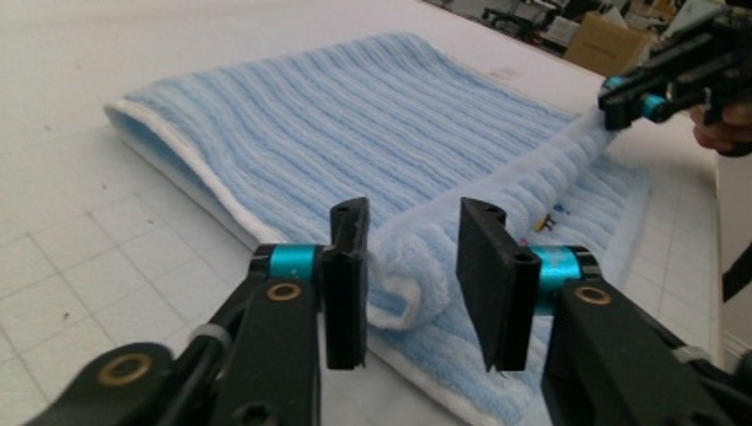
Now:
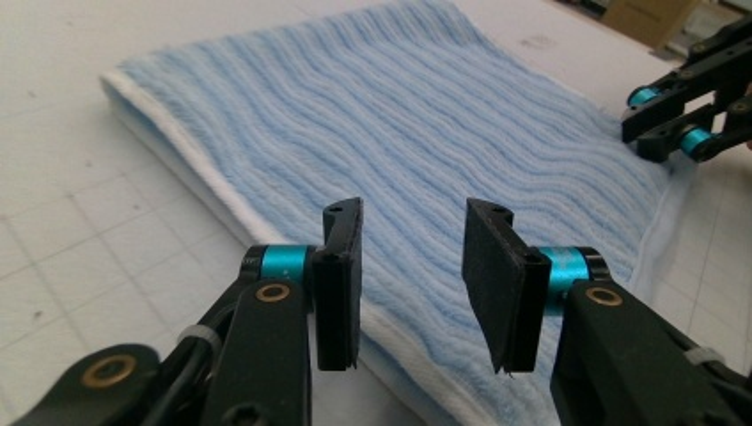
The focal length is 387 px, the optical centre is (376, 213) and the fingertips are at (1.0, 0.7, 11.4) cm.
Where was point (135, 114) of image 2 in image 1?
[144, 138]
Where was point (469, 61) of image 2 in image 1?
[429, 83]
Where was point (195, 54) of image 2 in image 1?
[190, 79]
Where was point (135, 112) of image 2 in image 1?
[145, 135]
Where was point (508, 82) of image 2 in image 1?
[465, 99]
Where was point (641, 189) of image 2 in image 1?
[606, 190]
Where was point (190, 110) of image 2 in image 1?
[193, 126]
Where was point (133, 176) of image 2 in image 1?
[145, 195]
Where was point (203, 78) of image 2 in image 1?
[199, 98]
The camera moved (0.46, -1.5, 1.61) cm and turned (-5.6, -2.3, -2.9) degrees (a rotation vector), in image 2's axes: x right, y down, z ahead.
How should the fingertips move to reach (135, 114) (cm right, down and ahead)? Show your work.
Match in image 1: (144, 138)
Lens distortion: small
Without the rotation = (144, 138) rotated by (5.6, 2.3, 2.9) degrees = (164, 89)
Disparity in x = 164 - 135 = 29 px
Pixels from centre = 164 - 376 = -212 px
Depth = (focal length * move right - pixels from centre * move ahead) / disparity = (387 * 0.46 - (-212) * 1.61) / 29 = (178.02 - (-341.32)) / 29 = 519.34 / 29 = 17.9 cm
Right of the camera ≈ -11.3 cm
Down from the camera ≈ -4.6 cm
From the fingertips = (right, down, depth) - fingertips = (-11.3, -4.6, 17.9) - (1.0, 0.7, 11.4) = (-12.3, -5.3, 6.5) cm
If I closed now, would that point be between the fingertips? no
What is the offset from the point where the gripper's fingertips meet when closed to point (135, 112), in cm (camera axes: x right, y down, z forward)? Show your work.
Match in image 1: (145, 135)
Lens distortion: small
Without the rotation = (145, 135) rotated by (5.6, 2.3, 2.9) degrees = (165, 86)
Disparity in x = 165 - 135 = 30 px
Pixels from centre = 165 - 376 = -211 px
Depth = (focal length * move right - pixels from centre * move ahead) / disparity = (387 * 0.46 - (-211) * 1.61) / 30 = (178.02 - (-339.71)) / 30 = 517.73 / 30 = 17.3 cm
Right of the camera = (x - centre x) * depth / focal length = (135 - 376) * 17.3 / 387 = -10.8 cm
Down from the camera = (y - centre y) * depth / focal length = (112 - 213) * 17.3 / 387 = -4.5 cm
From the fingertips = (right, down, depth) - fingertips = (-10.8, -4.5, 17.3) - (1.0, 0.7, 11.4) = (-11.8, -5.2, 5.9) cm
If I closed now, would that point be between the fingertips? no
